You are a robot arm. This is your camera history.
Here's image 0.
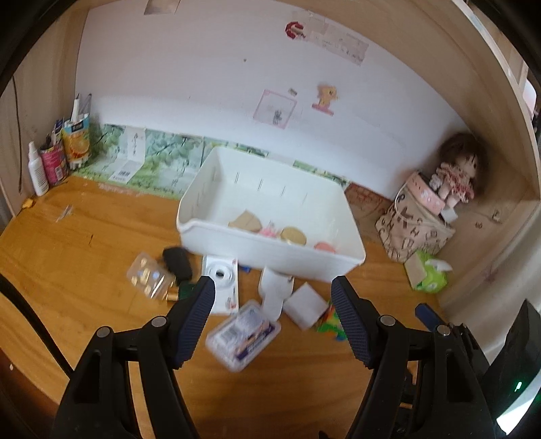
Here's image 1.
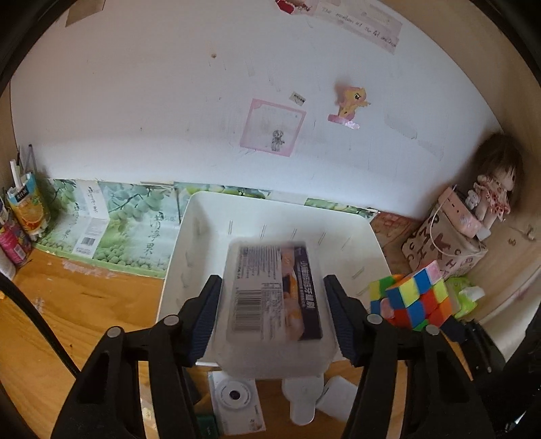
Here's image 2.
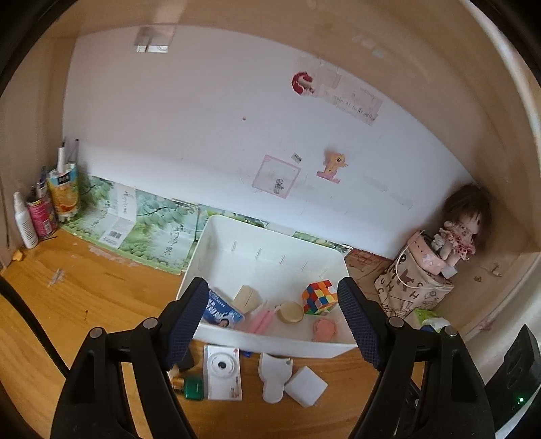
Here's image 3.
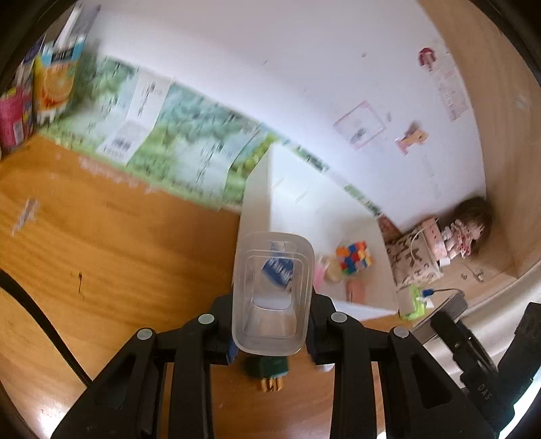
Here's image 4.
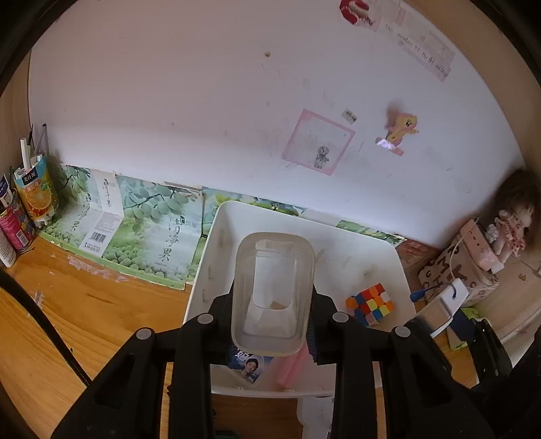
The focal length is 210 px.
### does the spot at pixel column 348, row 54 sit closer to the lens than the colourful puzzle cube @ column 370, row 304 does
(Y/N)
Y

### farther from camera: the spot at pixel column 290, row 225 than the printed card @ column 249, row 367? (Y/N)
Y

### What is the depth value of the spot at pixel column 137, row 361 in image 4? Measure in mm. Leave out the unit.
49

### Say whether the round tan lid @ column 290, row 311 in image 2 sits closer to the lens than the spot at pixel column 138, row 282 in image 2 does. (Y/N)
N

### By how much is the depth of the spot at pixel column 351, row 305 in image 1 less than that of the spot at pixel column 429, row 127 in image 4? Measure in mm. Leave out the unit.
120

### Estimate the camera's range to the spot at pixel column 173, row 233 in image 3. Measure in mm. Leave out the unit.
233

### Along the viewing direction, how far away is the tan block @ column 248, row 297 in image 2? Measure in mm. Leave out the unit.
366

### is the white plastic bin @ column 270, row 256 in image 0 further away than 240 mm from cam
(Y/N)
Y

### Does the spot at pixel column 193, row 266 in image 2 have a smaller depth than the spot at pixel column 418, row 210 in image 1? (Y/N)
Y

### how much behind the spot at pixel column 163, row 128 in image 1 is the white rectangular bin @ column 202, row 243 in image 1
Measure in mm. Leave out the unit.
114

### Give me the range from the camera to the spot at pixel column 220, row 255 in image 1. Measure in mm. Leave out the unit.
340

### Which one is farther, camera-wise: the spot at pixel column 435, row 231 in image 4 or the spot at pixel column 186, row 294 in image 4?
spot at pixel column 435, row 231 in image 4

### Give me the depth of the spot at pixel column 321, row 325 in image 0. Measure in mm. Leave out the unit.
285

